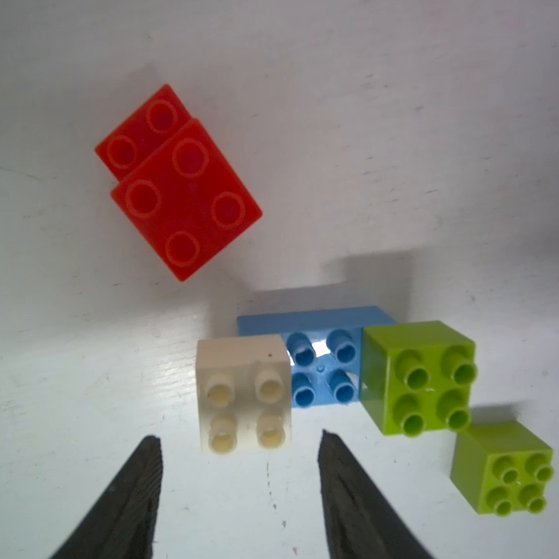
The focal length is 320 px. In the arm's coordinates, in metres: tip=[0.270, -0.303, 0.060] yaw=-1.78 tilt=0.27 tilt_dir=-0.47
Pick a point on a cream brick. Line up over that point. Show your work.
Cream brick: pixel (244, 392)
Spot straight below the gripper: (241, 425)
Offset right in the picture ≈ 0.001 m
Offset up in the picture ≈ 0.010 m
Picture right, in the arm's axes = (cos(yaw), sin(yaw)) = (cos(-1.78), sin(-1.78)) = (-0.208, -0.978)
Picture up, in the arm's axes = (-sin(yaw), cos(yaw)) = (0.978, -0.208)
Move = offset right * picture right + offset up * picture up = 0.001 * (-0.208, -0.978) + 0.010 * (0.978, -0.208) = (0.010, -0.003) m
Goal = tip + move = (0.270, -0.303) + (0.010, -0.003) = (0.280, -0.306) m
Distance to move = sqrt(0.010^2 + (-0.003)^2) = 0.010 m
Lined up before the move (within 0.02 m)? 0.010 < 0.02, so yes
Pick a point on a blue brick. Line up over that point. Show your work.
Blue brick: pixel (321, 369)
Spot straight below the gripper: (241, 425)
Offset right in the picture ≈ 0.032 m
Offset up in the picture ≈ 0.006 m
Picture right, in the arm's axes = (cos(yaw), sin(yaw)) = (cos(-1.78), sin(-1.78)) = (-0.208, -0.978)
Picture up, in the arm's axes = (-sin(yaw), cos(yaw)) = (0.978, -0.208)
Move = offset right * picture right + offset up * picture up = 0.032 * (-0.208, -0.978) + 0.006 * (0.978, -0.208) = (-0.001, -0.033) m
Goal = tip + move = (0.270, -0.303) + (-0.001, -0.033) = (0.269, -0.336) m
Distance to move = sqrt((-0.001)^2 + (-0.033)^2) = 0.033 m
Lined up before the move (within 0.02 m)? 0.033 >= 0.02, so no
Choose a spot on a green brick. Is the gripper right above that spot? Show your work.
Green brick: pixel (418, 377)
Spot straight below the gripper: (241, 425)
Offset right in the picture ≈ 0.061 m
Offset up in the picture ≈ 0.012 m
Picture right, in the arm's axes = (cos(yaw), sin(yaw)) = (cos(-1.78), sin(-1.78)) = (-0.208, -0.978)
Picture up, in the arm's axes = (-sin(yaw), cos(yaw)) = (0.978, -0.208)
Move = offset right * picture right + offset up * picture up = 0.061 * (-0.208, -0.978) + 0.012 * (0.978, -0.208) = (-0.001, -0.062) m
Goal = tip + move = (0.270, -0.303) + (-0.001, -0.062) = (0.269, -0.365) m
Distance to move = sqrt((-0.001)^2 + (-0.062)^2) = 0.062 m
Lined up (within 0.02 m)? 0.062 >= 0.02, so no
